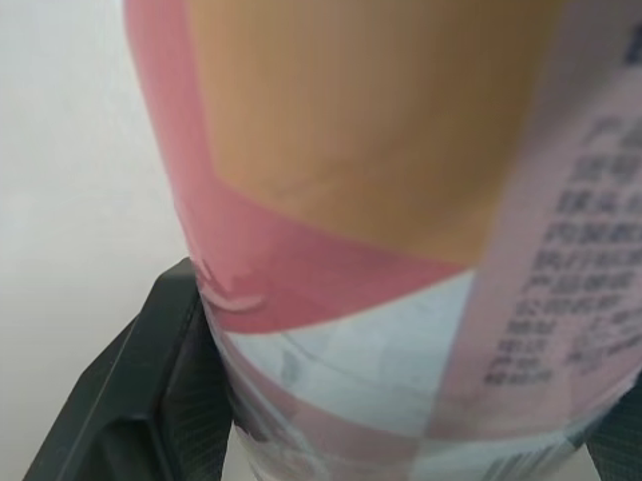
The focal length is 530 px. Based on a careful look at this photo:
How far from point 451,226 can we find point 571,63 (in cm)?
1.7

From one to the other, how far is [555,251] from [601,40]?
1.9cm

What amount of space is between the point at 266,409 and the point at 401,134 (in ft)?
0.124

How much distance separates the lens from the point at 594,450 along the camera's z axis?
7.1cm

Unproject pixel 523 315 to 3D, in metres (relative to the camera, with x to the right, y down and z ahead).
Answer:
(0.021, 0.008, 0.053)

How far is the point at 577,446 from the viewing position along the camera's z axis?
0.067 m

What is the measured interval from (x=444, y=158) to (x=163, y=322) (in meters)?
0.041

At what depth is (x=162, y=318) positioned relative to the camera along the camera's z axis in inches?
2.61

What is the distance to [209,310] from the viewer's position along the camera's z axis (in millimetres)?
65

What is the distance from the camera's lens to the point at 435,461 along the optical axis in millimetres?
58

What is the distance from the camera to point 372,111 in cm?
4.3

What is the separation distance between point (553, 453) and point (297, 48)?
0.188ft

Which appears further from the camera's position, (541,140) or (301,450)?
(301,450)

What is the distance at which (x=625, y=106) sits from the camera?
4.1 centimetres

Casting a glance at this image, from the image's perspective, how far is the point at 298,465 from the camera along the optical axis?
0.066m

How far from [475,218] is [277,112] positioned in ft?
0.066

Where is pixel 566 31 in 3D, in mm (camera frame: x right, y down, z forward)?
(18, -15, 37)

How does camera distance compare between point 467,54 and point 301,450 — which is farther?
point 301,450

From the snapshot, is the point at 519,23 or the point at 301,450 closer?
the point at 519,23

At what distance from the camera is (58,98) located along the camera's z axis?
129mm

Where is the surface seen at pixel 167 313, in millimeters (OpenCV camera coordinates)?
(-19, 9, 67)
